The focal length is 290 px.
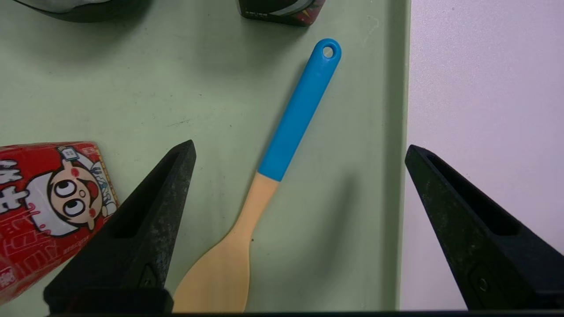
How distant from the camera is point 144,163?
0.523 feet

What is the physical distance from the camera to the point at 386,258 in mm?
174

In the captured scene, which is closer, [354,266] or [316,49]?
[316,49]

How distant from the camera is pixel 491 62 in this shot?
6.46 inches

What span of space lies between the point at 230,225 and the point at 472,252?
12.1 centimetres

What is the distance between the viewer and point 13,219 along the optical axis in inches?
3.94

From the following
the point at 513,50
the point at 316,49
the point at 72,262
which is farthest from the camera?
the point at 513,50

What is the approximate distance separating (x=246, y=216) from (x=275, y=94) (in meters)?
0.070

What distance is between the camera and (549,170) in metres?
0.175

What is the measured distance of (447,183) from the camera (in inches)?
3.71

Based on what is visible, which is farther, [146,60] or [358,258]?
[358,258]

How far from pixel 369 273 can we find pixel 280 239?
2.37 inches

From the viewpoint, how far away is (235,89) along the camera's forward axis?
0.514 feet

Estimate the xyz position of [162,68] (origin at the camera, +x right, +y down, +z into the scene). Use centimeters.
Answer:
(-6.4, -5.0, 15.3)

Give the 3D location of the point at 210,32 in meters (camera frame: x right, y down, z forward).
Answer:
(-0.038, -0.069, 0.152)

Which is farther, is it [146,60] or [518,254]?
[146,60]

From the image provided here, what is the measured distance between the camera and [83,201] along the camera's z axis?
0.131m

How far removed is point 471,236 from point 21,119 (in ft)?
0.701

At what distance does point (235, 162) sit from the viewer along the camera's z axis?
0.162 metres

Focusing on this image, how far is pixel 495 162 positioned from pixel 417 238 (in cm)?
6.7

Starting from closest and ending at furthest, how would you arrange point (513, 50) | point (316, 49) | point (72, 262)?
point (72, 262) < point (316, 49) < point (513, 50)

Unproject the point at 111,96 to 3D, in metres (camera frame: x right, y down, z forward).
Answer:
(-0.093, -0.035, 0.154)

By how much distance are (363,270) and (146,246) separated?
14.0 centimetres
